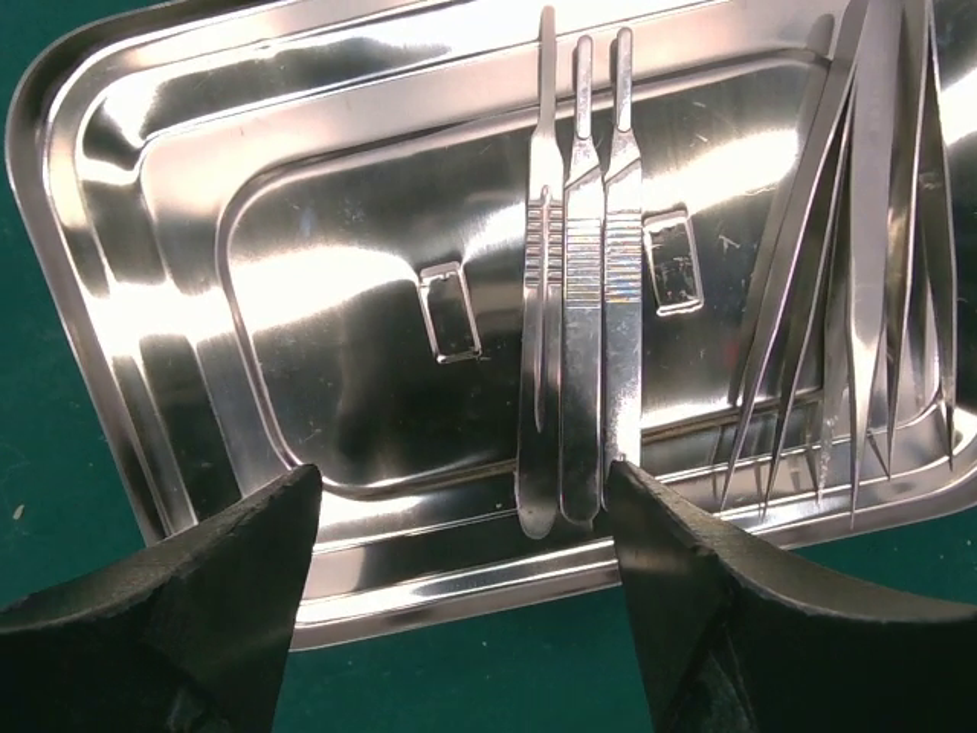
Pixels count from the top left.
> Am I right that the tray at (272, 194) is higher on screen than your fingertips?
yes
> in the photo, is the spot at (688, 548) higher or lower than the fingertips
lower
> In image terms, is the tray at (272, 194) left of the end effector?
yes
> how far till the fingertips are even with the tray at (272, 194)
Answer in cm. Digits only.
5.6
